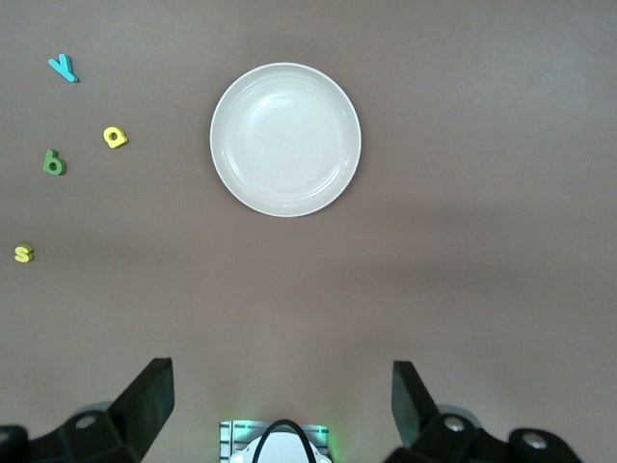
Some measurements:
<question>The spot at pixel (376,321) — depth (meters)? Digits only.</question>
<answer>0.601</answer>
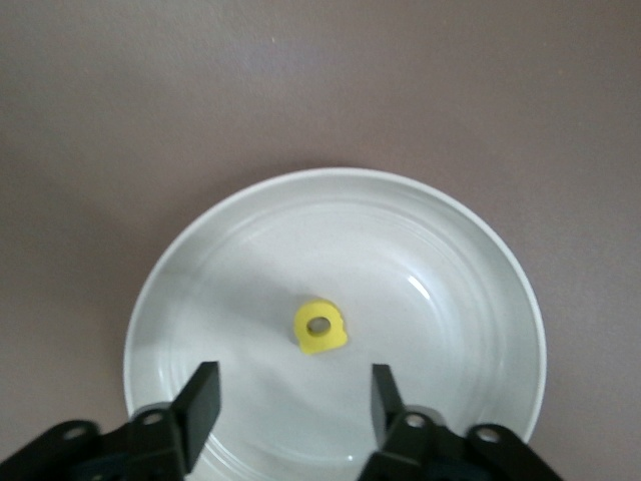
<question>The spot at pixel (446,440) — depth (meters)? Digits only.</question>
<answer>0.111</answer>
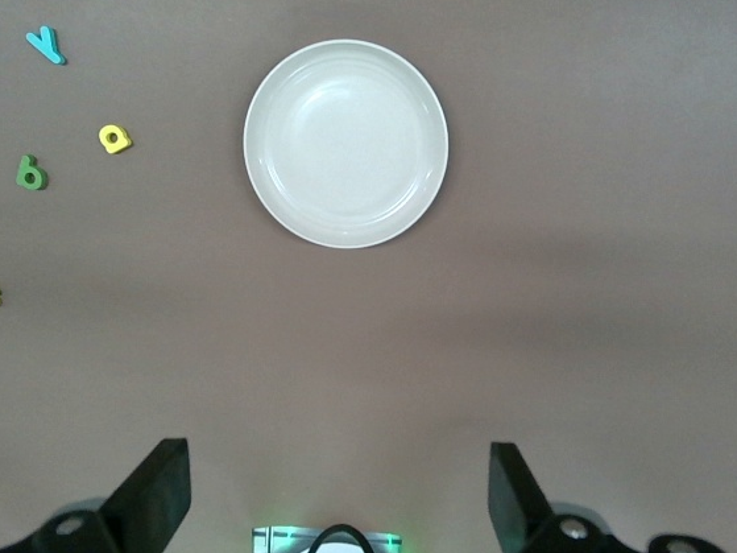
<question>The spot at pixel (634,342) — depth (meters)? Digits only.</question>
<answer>0.583</answer>
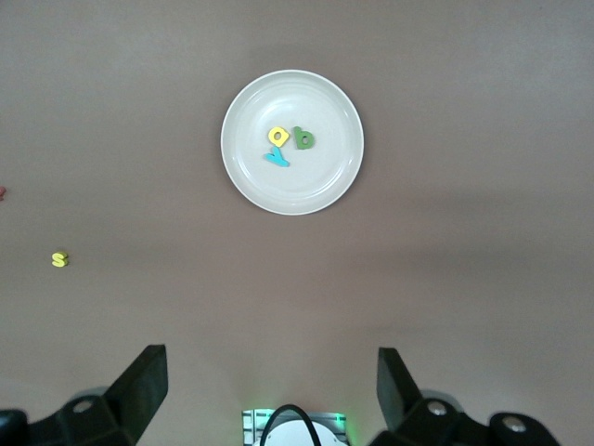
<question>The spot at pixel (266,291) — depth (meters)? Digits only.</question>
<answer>0.596</answer>
